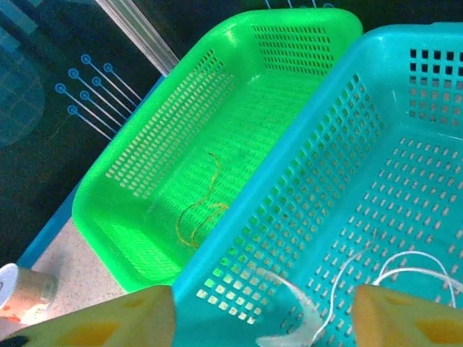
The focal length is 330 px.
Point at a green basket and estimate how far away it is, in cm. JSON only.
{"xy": [158, 145], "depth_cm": 47.7}
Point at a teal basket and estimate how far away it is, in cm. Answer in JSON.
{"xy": [422, 170], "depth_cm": 32.2}
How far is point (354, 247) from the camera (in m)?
0.31
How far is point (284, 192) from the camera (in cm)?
28.7
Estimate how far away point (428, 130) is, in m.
0.34
